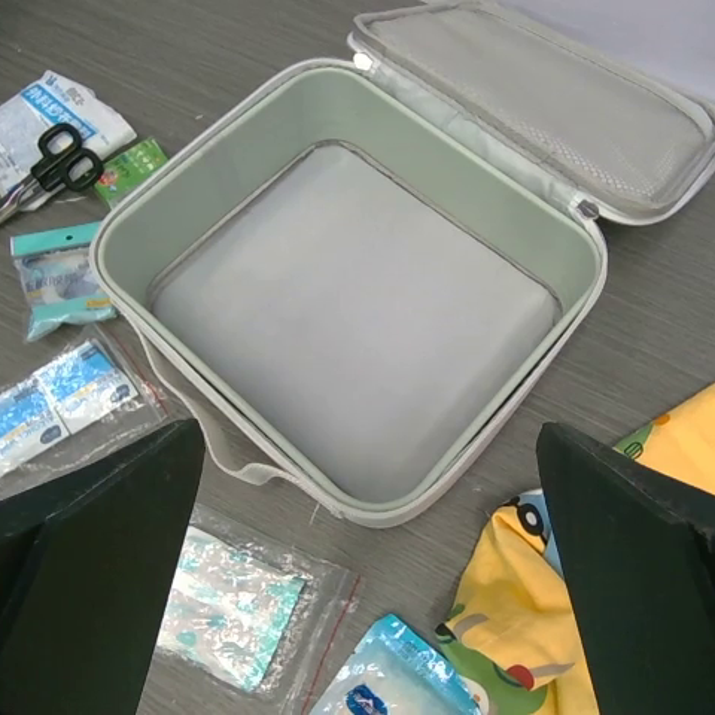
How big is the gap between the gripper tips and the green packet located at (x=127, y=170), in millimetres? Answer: Close to 386 millimetres.
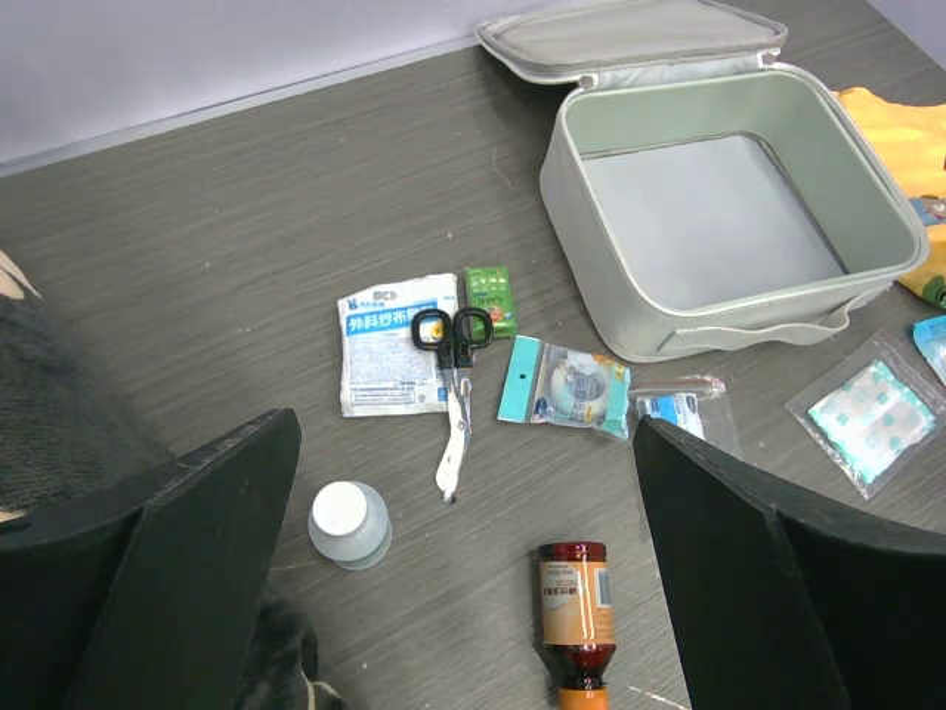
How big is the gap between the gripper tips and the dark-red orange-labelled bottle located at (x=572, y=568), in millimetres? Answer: Close to 245 millimetres.
